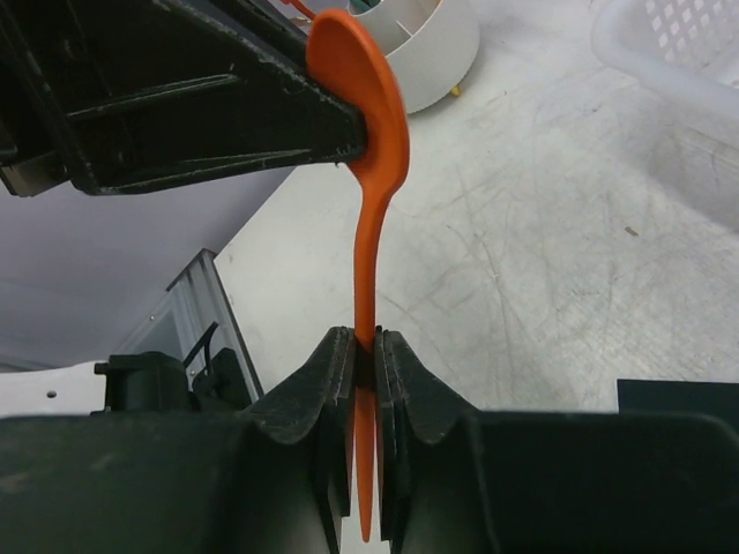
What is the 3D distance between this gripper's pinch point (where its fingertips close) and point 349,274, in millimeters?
332

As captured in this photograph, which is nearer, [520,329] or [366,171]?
[366,171]

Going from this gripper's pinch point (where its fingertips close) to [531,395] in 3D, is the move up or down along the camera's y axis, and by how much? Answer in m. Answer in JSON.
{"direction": "down", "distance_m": 0.067}

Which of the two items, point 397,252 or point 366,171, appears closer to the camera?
point 366,171

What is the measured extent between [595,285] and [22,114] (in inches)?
13.27

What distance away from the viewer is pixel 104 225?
1.928ft

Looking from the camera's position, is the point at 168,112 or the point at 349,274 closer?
the point at 168,112

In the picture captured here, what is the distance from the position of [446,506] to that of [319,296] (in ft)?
1.507

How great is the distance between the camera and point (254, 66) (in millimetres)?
111

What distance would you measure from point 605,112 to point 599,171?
0.058 meters

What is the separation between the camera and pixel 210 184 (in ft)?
2.032

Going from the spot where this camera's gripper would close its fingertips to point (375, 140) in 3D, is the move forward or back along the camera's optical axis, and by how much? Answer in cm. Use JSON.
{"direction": "back", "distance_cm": 3.4}

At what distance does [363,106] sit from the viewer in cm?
11.5

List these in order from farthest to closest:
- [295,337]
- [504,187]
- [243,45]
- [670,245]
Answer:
[295,337]
[504,187]
[670,245]
[243,45]

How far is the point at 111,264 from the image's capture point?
62.8cm

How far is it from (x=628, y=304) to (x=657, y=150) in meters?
0.125

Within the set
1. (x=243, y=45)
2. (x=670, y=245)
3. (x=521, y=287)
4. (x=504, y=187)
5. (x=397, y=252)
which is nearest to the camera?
(x=243, y=45)

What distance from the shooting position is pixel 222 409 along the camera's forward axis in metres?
0.452

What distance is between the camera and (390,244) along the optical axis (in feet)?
1.519

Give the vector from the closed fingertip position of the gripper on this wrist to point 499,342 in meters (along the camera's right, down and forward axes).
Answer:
(0.106, 0.034, 0.206)

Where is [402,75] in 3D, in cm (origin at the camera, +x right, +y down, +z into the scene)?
(3.5, -19.8, 44.9)

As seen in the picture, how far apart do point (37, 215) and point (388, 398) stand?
24.27 inches

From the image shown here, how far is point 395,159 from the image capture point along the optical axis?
0.112 m

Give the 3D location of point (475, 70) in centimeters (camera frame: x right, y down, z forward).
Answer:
(11.7, -22.2, 49.2)

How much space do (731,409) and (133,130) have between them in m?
0.325

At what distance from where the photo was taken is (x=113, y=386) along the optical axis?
1.226 feet

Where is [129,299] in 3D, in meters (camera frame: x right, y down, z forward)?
(-0.356, 0.036, 0.678)
